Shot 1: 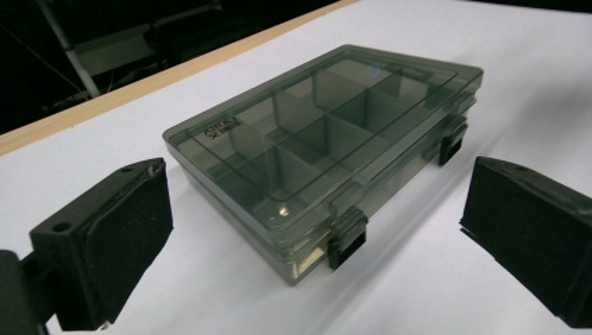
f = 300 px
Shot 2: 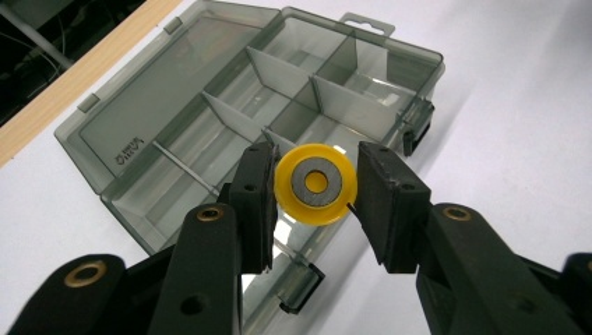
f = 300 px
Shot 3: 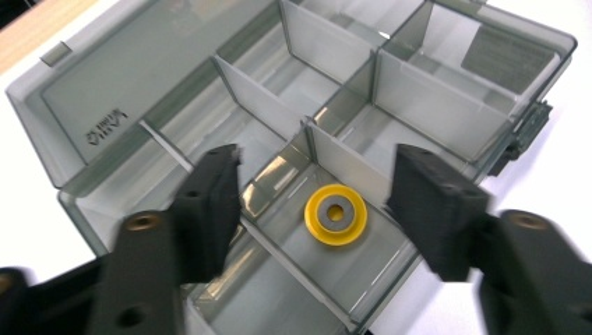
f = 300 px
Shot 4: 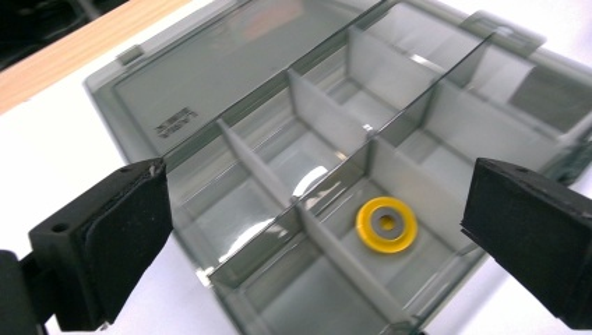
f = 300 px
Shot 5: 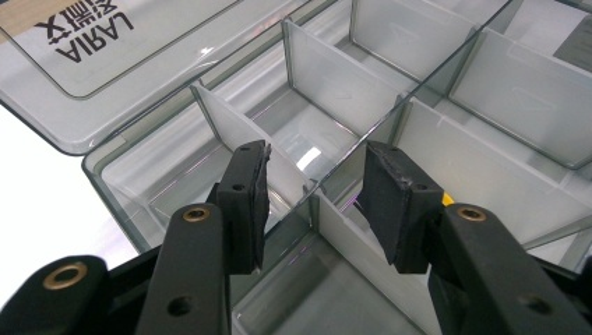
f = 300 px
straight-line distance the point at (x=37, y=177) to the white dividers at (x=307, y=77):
14.4 cm
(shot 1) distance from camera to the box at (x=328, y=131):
22.9 cm
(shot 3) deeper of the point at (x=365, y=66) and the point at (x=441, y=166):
the point at (x=365, y=66)
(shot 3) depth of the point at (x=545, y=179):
14.5 cm
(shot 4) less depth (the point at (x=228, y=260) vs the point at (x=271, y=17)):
the point at (x=228, y=260)
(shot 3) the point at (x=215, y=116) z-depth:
18.7 cm
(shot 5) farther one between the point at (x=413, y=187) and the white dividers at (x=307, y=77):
the white dividers at (x=307, y=77)
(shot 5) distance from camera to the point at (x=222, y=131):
13.7 cm
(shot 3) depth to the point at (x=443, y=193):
7.1 cm
